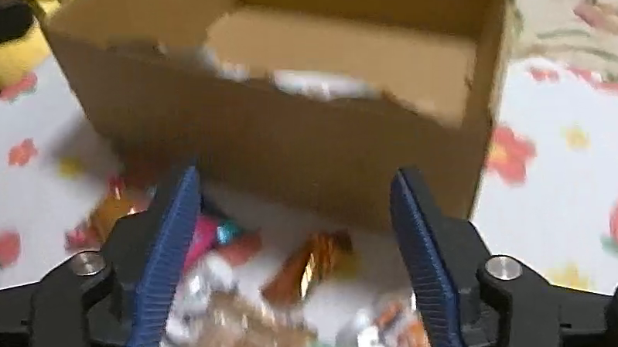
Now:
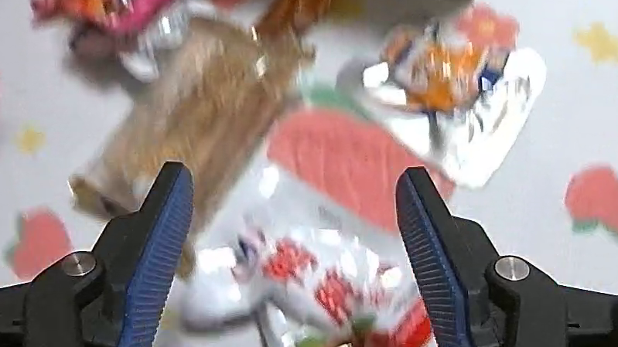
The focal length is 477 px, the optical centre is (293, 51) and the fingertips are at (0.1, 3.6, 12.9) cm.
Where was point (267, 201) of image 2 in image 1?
out of view
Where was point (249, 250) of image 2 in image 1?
out of view
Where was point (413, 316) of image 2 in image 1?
out of view
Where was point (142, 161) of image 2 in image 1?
out of view
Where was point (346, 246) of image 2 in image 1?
out of view
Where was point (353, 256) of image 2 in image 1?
out of view
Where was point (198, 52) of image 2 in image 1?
[223, 336]
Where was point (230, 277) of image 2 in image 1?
out of view
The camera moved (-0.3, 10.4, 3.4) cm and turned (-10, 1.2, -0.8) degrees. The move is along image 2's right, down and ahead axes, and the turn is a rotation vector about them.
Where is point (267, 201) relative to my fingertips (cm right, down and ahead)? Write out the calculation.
In image 1: out of view, so can't triangulate
Depth by eye ≈ 16.8 cm
Right of the camera ≈ -0.9 cm
Down from the camera ≈ 5.5 cm
Offset = (right, down, depth) - fingertips = (-0.9, 5.5, 16.8) - (0.1, 3.6, 12.9) = (-1.0, 1.9, 3.9) cm
Between the fingers? no
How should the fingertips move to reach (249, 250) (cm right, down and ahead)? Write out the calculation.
In image 1: out of view, so can't triangulate
Depth by eye ≈ 15.1 cm
Right of the camera ≈ -1.5 cm
Down from the camera ≈ 6.8 cm
Offset = (right, down, depth) - fingertips = (-1.5, 6.8, 15.1) - (0.1, 3.6, 12.9) = (-1.6, 3.2, 2.2) cm
Between the fingers? no
